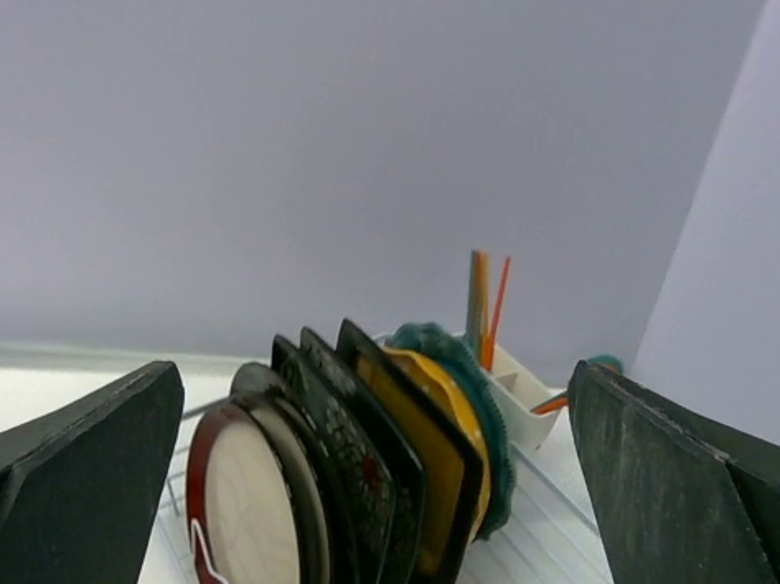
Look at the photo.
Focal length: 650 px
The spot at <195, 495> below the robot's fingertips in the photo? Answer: yes
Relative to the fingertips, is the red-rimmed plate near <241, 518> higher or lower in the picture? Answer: lower
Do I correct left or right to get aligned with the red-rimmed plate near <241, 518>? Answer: left
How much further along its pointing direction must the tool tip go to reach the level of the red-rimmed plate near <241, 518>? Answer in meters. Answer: 0.109
